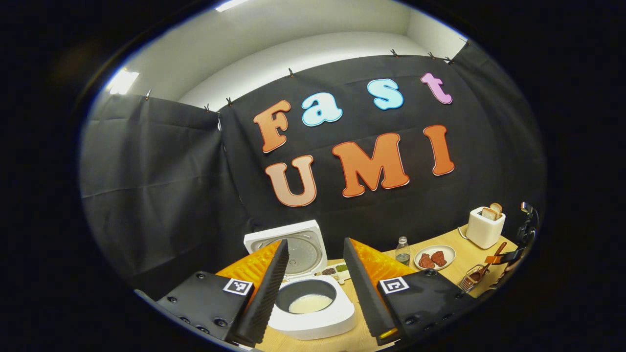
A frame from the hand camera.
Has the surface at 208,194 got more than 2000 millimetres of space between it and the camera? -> No.
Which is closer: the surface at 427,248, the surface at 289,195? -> The surface at 427,248.
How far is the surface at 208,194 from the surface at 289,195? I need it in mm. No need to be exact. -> 506 millimetres.
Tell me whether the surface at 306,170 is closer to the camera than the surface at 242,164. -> Yes.
